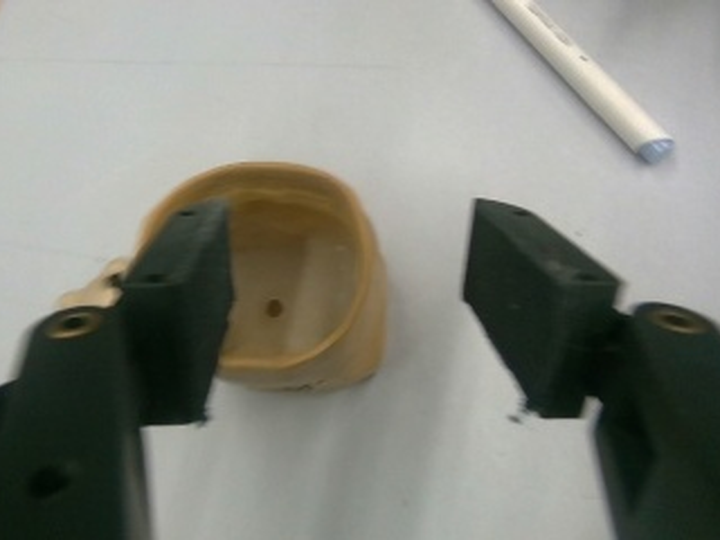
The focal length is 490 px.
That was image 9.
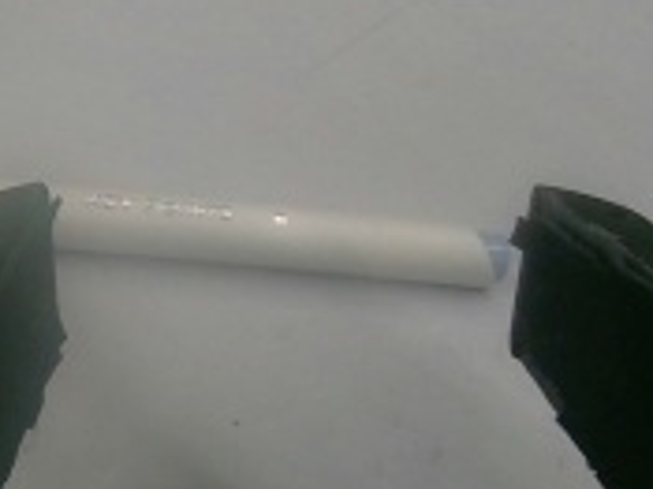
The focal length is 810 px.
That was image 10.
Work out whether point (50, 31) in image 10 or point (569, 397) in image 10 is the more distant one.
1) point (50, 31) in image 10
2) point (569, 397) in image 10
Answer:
1
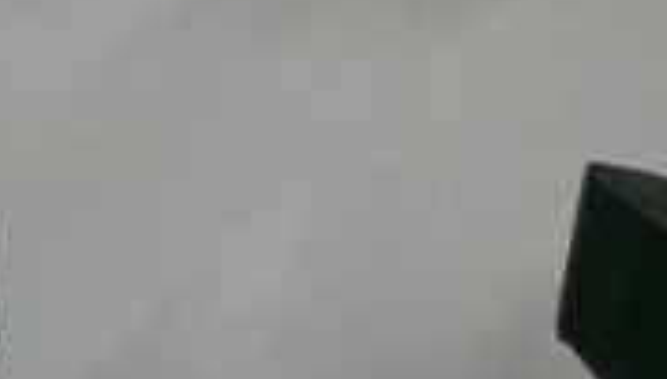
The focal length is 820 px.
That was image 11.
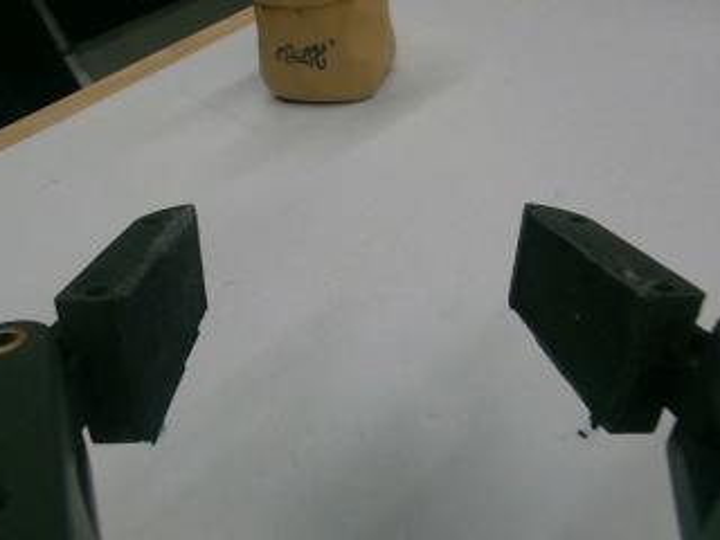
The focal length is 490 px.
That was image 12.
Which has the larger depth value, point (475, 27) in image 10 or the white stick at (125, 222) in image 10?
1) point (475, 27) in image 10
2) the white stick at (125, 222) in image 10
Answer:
1
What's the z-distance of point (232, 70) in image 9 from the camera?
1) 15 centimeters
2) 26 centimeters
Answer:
2
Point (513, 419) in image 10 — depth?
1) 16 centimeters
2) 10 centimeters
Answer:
1
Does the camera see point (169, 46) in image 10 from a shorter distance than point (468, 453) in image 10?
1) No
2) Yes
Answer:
1
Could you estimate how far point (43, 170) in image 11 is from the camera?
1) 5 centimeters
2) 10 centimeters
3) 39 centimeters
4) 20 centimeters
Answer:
4
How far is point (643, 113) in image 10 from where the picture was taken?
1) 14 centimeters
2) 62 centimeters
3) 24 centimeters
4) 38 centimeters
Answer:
3
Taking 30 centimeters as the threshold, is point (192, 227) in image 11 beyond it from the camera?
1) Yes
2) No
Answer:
2
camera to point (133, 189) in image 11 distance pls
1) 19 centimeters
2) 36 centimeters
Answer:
1
